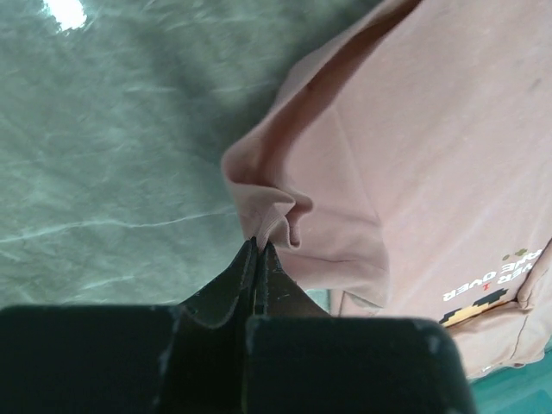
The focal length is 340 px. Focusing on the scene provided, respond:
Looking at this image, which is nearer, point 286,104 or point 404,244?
point 286,104

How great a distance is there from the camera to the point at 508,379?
0.672 m

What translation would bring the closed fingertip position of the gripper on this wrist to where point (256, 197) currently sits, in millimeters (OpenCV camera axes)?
(-3, -23, 9)

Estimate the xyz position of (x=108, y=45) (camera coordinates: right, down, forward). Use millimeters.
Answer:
(-58, -57, 117)

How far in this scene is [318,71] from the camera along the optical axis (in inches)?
5.50

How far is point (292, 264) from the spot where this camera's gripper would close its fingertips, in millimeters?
48

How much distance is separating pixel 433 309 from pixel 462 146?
0.199 meters

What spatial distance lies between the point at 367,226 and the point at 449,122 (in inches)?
2.95

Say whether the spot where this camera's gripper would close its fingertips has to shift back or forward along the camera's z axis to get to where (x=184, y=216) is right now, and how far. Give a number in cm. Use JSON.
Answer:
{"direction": "forward", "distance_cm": 2.5}

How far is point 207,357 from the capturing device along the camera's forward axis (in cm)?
4.9

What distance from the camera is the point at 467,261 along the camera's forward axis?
0.289 meters

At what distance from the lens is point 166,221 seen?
0.174 m

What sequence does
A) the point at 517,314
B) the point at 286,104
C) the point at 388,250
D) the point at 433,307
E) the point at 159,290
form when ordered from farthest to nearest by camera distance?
the point at 517,314
the point at 433,307
the point at 388,250
the point at 159,290
the point at 286,104

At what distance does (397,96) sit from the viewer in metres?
0.162

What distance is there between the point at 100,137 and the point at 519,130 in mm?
230

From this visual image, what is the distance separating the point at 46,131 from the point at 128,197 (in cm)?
4.3

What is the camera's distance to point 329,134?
166 millimetres

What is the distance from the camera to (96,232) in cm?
16.6

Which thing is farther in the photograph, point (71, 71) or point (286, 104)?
point (286, 104)

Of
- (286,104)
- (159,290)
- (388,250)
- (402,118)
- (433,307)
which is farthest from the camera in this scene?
(433,307)

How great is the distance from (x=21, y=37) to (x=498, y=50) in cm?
19.9

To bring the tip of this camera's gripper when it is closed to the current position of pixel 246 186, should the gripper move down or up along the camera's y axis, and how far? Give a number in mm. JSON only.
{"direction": "up", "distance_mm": 28}

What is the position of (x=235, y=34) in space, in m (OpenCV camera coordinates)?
(-0.015, -0.066, 0.126)

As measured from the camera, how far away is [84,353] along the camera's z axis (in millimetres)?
31

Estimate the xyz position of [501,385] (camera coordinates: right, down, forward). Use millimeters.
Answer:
(464, 360, 683)

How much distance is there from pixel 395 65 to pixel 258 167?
0.078 meters
